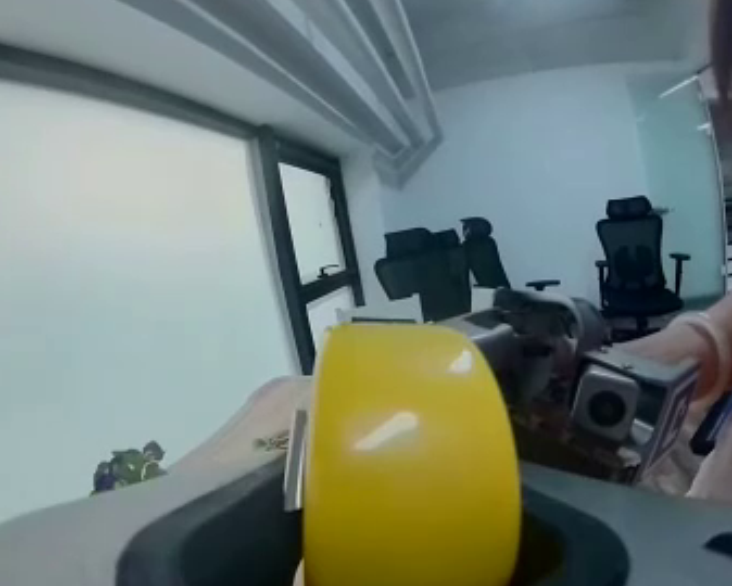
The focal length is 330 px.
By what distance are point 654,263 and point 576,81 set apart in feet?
6.058

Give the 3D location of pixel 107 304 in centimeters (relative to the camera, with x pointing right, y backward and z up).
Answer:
(-75.4, -80.9, -3.3)

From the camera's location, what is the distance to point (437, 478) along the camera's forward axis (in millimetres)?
65

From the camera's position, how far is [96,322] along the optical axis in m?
0.771

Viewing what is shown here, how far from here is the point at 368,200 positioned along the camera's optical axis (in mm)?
2412

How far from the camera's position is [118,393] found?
800mm

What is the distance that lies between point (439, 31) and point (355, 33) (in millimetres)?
2396

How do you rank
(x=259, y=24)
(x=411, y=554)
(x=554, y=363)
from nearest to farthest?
(x=411, y=554) < (x=554, y=363) < (x=259, y=24)

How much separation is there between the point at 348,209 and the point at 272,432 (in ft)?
6.661

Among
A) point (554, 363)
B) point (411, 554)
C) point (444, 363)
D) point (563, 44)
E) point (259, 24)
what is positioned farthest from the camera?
point (563, 44)

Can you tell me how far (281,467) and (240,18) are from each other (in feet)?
4.686

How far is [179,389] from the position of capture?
101.3 cm

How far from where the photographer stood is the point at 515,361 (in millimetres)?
153

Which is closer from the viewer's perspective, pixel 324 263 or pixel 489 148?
pixel 324 263

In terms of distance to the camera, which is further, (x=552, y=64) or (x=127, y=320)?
(x=552, y=64)

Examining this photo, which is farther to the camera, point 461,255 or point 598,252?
point 598,252

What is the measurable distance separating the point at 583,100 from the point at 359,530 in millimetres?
3660

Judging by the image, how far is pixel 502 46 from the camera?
8.630 ft

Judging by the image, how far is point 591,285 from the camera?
8.954ft

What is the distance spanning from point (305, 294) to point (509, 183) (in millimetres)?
2260

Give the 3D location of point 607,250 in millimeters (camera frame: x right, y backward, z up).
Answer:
(1854, -2178, 331)

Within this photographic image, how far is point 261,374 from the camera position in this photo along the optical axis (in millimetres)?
1441

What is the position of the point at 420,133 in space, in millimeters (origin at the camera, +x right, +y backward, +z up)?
(499, -2822, 1475)
